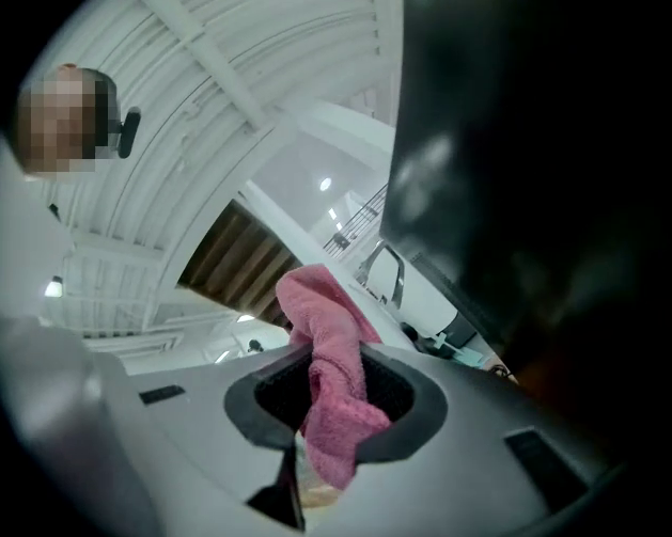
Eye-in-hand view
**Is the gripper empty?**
No, there is a pink cloth at the gripper.

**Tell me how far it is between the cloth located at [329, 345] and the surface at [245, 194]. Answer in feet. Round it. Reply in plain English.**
A string stretched from the cloth located at [329, 345] to the surface at [245, 194] would measure 6 feet.

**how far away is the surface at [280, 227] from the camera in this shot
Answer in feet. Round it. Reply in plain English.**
The surface at [280, 227] lies at roughly 4 feet from the camera.

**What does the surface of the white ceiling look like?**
The white ceiling has a ribbed pattern of parallel lines.

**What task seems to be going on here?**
Picking up or handling a cloth

